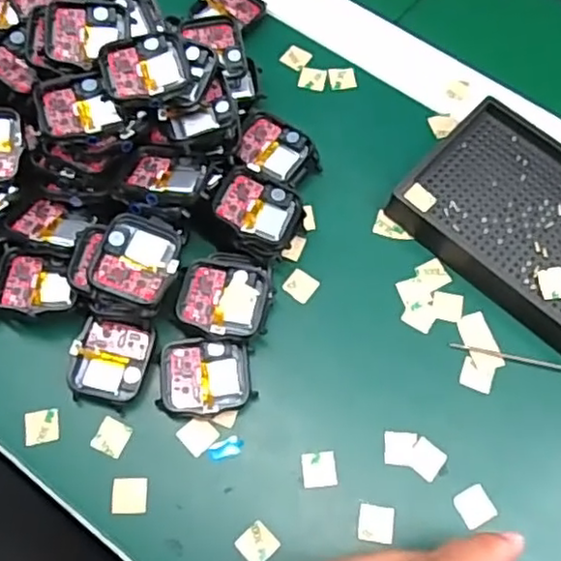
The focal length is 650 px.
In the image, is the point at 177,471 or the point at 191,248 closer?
the point at 177,471

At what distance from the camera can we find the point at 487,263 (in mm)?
342

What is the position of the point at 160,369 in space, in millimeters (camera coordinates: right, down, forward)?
(-59, 44, 322)

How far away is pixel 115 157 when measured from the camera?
332 mm

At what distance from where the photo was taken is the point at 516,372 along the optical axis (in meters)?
0.34

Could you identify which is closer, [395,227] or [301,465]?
[301,465]

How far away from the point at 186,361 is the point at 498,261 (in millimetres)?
169

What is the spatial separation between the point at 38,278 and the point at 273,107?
0.17 m

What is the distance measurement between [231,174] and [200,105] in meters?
0.04

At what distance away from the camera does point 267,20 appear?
41.8 cm

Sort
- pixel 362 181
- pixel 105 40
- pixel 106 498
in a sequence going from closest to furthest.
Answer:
pixel 106 498 → pixel 105 40 → pixel 362 181

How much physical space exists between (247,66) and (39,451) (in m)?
0.24

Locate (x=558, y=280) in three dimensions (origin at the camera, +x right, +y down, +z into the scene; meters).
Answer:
(0.144, 0.000, 0.340)

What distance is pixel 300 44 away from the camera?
414mm

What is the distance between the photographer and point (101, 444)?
31.4 cm

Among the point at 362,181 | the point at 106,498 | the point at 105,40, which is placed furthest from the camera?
the point at 362,181

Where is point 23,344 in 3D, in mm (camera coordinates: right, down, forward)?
(-133, 33, 335)

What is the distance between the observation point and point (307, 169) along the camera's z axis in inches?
14.52

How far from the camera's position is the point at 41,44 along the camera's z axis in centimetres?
33.2

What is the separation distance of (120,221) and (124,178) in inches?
0.84

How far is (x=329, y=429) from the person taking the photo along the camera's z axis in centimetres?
32.3

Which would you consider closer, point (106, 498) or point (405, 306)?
point (106, 498)

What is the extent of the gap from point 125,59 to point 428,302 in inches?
7.91
